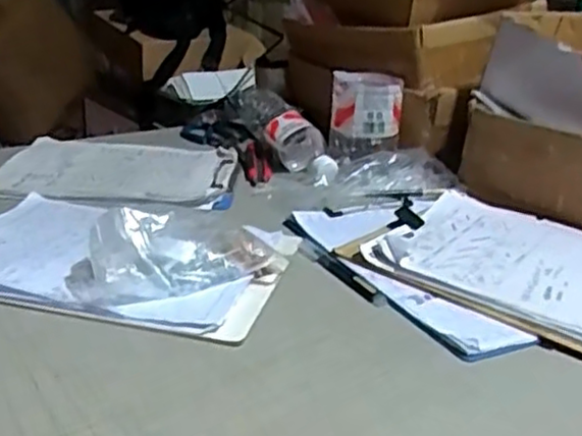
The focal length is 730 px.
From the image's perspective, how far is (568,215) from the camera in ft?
2.691

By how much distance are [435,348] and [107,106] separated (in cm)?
122.6

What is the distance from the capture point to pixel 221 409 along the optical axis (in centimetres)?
49.8

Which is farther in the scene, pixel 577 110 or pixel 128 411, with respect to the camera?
pixel 577 110

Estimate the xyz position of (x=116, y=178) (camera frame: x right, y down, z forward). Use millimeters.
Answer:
(-224, -50, 924)

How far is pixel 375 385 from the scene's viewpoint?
530 millimetres

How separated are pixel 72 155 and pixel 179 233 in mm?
413

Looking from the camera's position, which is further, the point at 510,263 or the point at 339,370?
the point at 510,263

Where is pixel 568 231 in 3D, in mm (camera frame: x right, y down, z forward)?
(302, 15, 803)

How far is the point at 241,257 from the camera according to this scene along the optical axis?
0.669 metres

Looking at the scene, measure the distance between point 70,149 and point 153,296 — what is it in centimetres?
48.8

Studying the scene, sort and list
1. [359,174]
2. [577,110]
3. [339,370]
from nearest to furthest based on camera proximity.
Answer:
1. [339,370]
2. [577,110]
3. [359,174]

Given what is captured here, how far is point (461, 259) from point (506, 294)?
0.233ft

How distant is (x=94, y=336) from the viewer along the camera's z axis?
0.579 m

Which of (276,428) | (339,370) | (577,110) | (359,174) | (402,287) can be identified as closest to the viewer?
(276,428)

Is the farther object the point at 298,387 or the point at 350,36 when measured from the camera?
the point at 350,36

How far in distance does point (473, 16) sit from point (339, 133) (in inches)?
9.09

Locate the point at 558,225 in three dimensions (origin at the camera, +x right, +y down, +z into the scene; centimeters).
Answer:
(29.6, 0.8, 81.7)

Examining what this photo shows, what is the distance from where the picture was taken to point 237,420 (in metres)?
0.487

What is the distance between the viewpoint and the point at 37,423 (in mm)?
478

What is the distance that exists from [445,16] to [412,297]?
461 mm

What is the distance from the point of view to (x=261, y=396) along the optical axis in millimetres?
513

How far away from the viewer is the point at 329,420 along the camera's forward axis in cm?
49.1
